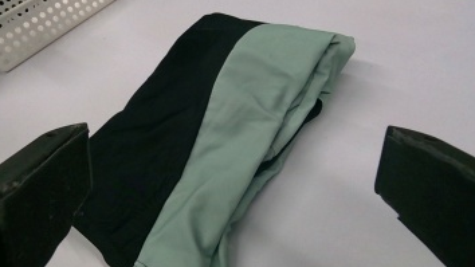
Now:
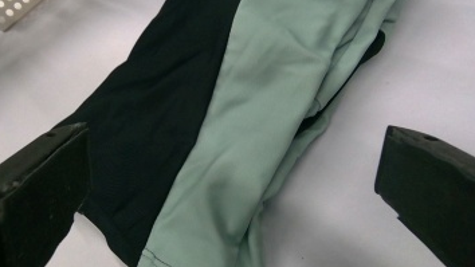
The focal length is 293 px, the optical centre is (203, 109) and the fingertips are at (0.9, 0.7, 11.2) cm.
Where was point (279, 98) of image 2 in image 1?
[245, 145]
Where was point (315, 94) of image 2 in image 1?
[271, 144]
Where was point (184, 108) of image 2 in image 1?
[173, 149]
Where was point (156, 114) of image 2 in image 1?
[150, 154]
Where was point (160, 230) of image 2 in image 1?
[150, 245]
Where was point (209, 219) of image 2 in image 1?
[190, 235]
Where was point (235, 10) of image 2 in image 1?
[215, 79]
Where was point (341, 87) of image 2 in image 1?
[291, 139]
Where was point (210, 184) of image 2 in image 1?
[191, 208]
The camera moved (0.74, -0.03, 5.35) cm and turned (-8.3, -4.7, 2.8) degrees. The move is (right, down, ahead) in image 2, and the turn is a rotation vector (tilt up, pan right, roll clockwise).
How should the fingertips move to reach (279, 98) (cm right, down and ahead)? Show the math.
Same point in image 1: (245, 145)
Lens distortion: small
Without the rotation = (245, 145) rotated by (8.3, 4.7, -2.8) degrees = (270, 100)
Parallax in x = 270 - 279 = -9 px, too small to triangulate
Depth by eye ≈ 15.5 cm
Right of the camera = (x - centre x) × depth / focal length = (279 - 203) × 15.5 / 293 = 4.0 cm
Down from the camera = (y - centre y) × depth / focal length = (98 - 109) × 15.5 / 293 = -0.6 cm
Offset = (right, down, depth) - fingertips = (4.0, -0.6, 15.5) - (0.9, 0.7, 11.2) = (3.1, -1.3, 4.3) cm
Would closing now pinch that exact spot? no
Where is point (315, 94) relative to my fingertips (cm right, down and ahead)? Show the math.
Same point in image 1: (271, 144)
Lens distortion: small
Without the rotation = (271, 144) rotated by (8.3, 4.7, -2.8) degrees = (297, 98)
Parallax in x = 297 - 315 = -18 px
Pixels from centre = 297 - 203 = 94 px
Depth = (focal length × move right - pixels from centre × move ahead) / parallax = (293 × 0.74 - 94 × 5.35) / (-18) = (216.82 - 502.9) / (-18) = -286.08 / (-18) = 15.9 cm
Right of the camera = (x - centre x) × depth / focal length = (315 - 203) × 15.9 / 293 = 6.1 cm
Down from the camera = (y - centre y) × depth / focal length = (94 - 109) × 15.9 / 293 = -0.8 cm
Offset = (right, down, depth) - fingertips = (6.1, -0.8, 15.9) - (0.9, 0.7, 11.2) = (5.2, -1.5, 4.7) cm
Would closing now pinch that exact spot? no
